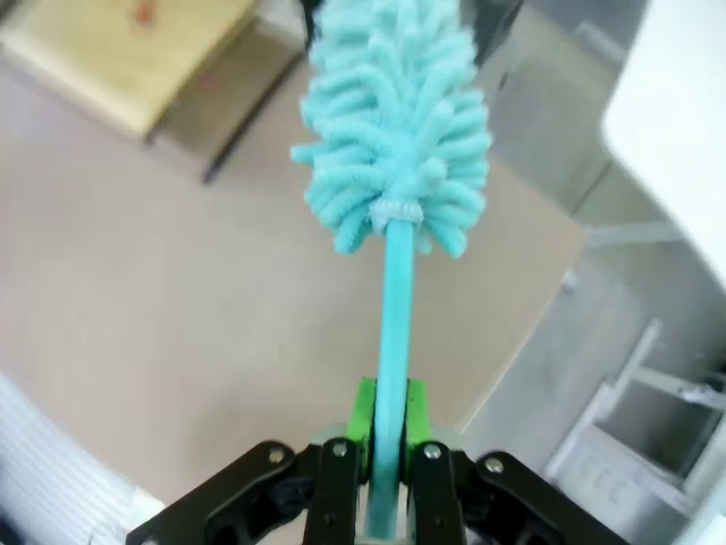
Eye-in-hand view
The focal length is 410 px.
**Question:** Estimate depth: the point at (351, 69). No need to be exact. Spell it out.
**Answer:** Fourteen centimetres.

**Question:** As seen in the photo, which lies farther from the camera: the point at (669, 271) or the point at (288, 116)?
**Answer:** The point at (669, 271).

**Question:** If you measured from the camera, would the point at (576, 144) or the point at (57, 404) be closer?
**Answer:** The point at (57, 404).

**Question:** What depth would a depth sensor at the camera report for the point at (199, 266)? No need to be exact. Spell it out.
**Answer:** Forty-four centimetres.

